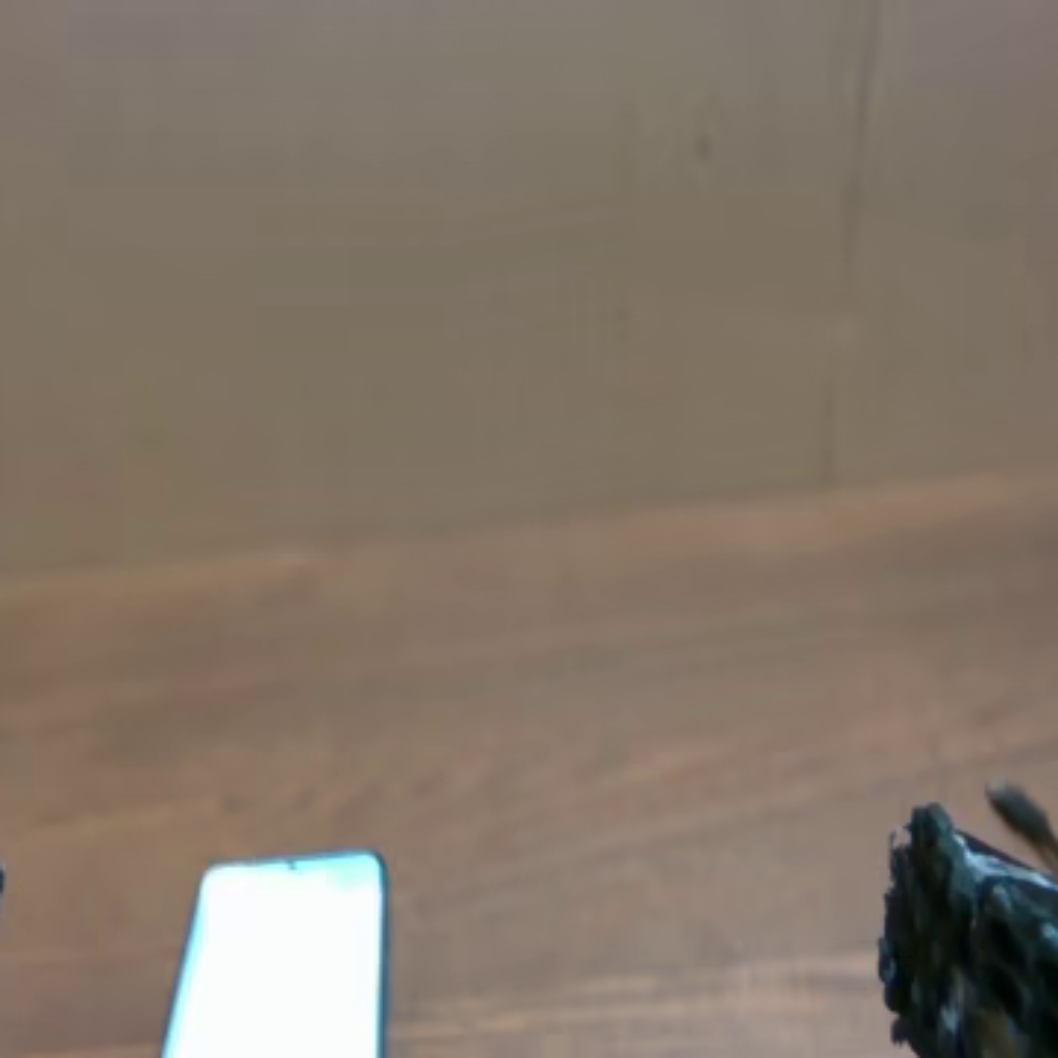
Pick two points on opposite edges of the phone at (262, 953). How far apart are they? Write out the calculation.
True span ≈ 7.5 cm
Edges: (186, 953), (383, 953)
Apparent span = 383 - 186 = 197 px
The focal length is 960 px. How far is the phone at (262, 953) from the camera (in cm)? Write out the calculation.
Distance = focal length × true span / apparent span = 960 × 7.5 / 197 = 36.5 cm
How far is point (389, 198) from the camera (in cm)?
57.6
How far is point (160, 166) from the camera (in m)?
0.560
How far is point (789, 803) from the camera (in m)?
0.408
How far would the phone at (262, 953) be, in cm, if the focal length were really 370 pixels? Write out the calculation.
Distance = focal length × true span / apparent span = 370 × 7.5 / 197 = 14.1 cm
